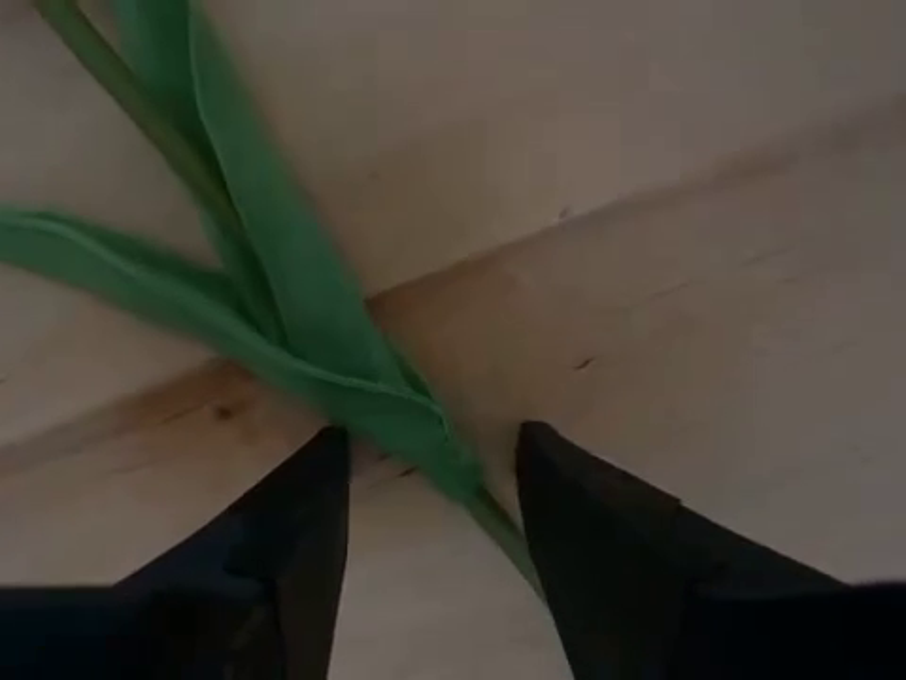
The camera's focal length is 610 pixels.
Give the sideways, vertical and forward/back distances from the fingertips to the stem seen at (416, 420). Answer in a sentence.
The TCP reaches the stem seen at (416, 420) after a tool-frame translation of 0.4 centimeters left, 0.7 centimeters up and 0.2 centimeters back.

